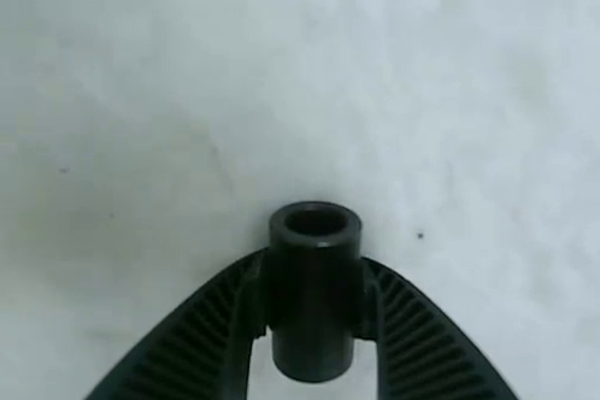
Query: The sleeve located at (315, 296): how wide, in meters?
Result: Approximately 0.023 m.
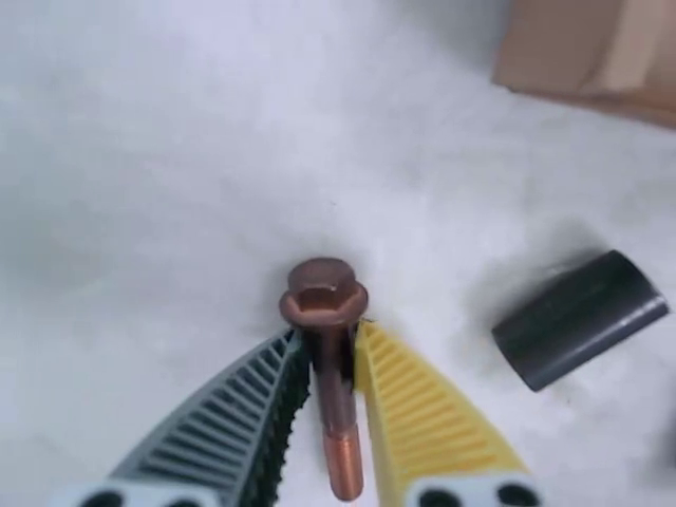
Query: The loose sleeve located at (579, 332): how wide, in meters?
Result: Approximately 0.020 m.
